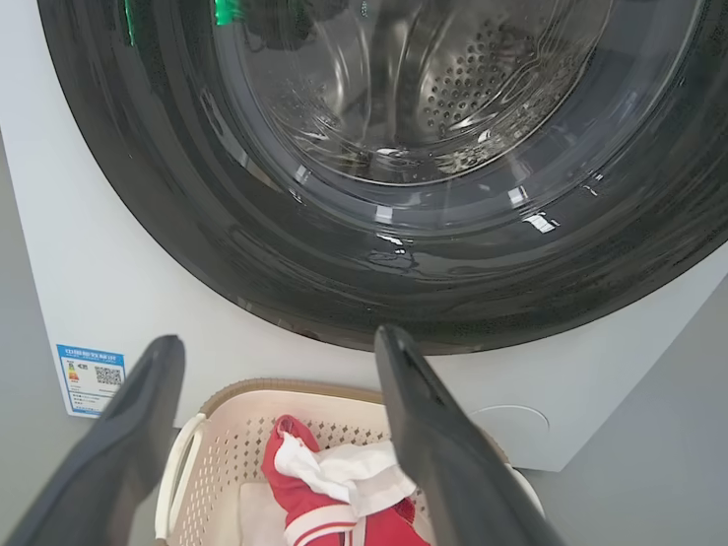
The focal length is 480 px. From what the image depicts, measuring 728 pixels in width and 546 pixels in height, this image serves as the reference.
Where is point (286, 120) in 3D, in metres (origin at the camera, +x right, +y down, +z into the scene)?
(-0.056, -0.109, 0.336)

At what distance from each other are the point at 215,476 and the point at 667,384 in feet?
2.311

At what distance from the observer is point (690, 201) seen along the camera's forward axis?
33.6cm

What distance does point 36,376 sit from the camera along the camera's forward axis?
526 mm

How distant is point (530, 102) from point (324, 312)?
212 mm

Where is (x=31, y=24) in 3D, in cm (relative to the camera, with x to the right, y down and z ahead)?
(-20.4, -15.4, 26.0)

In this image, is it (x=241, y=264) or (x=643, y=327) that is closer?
(x=241, y=264)

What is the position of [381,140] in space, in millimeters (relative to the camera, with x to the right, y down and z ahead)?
(13, -99, 360)

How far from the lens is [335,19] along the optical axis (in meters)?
0.307

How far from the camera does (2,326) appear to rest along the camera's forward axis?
564 mm

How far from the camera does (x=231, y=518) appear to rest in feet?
1.495

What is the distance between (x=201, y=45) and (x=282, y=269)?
6.36 inches

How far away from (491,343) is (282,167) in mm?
214

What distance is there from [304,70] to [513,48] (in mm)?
139

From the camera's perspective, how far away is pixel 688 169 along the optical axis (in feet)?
1.077

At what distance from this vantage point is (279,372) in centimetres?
46.3

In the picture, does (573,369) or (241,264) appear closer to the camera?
(241,264)

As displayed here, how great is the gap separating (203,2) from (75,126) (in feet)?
0.403

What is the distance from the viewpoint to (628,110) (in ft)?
1.124

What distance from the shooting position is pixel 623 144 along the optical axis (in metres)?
0.342
